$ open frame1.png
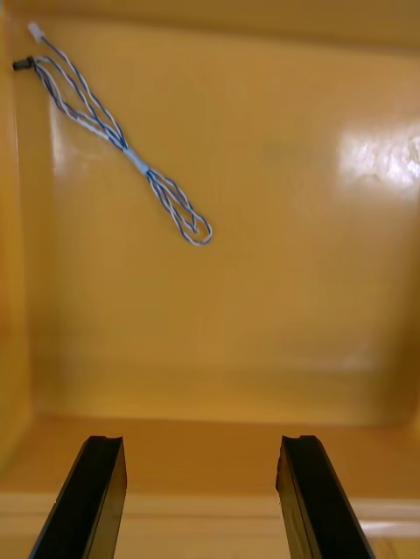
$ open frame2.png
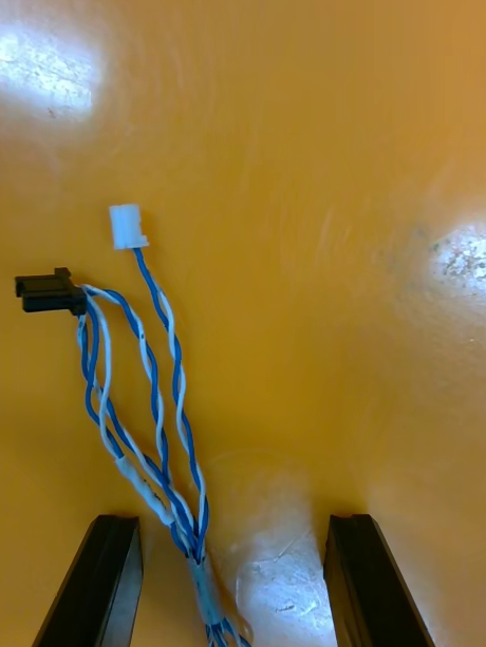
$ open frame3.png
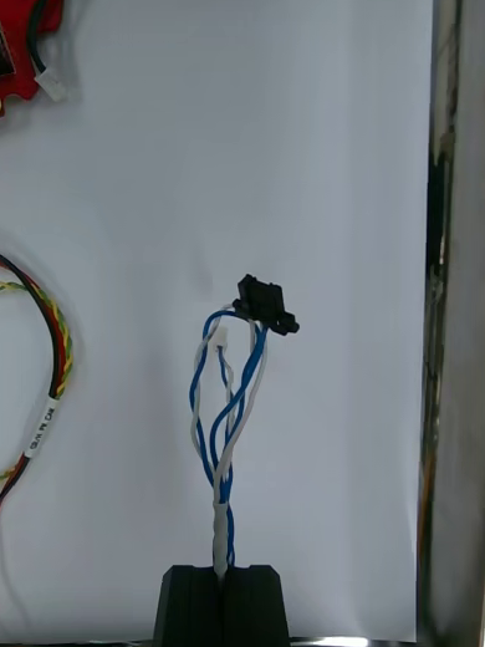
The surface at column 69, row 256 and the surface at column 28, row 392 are 50 millimeters apart.
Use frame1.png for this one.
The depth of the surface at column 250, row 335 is 253 millimeters.
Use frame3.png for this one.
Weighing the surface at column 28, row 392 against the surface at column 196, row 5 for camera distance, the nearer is the surface at column 196, row 5.
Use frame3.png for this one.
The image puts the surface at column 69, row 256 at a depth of 156 millimeters.
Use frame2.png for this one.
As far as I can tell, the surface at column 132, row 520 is 100 millimeters from the camera.
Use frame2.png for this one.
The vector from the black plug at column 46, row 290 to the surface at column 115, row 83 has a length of 42 millimeters.
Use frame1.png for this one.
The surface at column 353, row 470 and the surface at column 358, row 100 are 248 millimeters apart.
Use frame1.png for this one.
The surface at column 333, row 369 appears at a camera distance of 264 millimeters.
